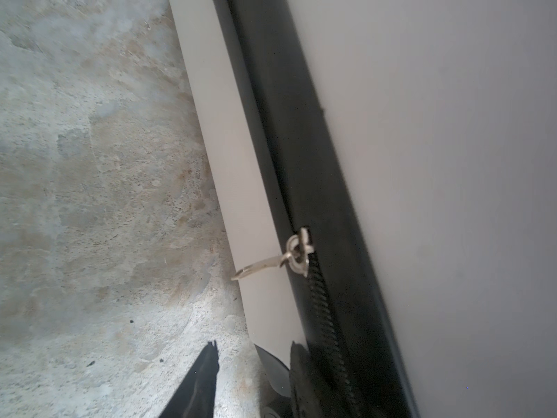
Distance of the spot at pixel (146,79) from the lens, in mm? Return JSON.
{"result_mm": 176}
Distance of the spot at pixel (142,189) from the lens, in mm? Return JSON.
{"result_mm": 158}
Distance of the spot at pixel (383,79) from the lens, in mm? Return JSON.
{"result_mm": 59}
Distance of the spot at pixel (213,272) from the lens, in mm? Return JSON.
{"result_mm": 172}
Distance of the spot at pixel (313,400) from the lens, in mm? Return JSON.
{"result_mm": 67}
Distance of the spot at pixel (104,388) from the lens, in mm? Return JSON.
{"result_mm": 122}
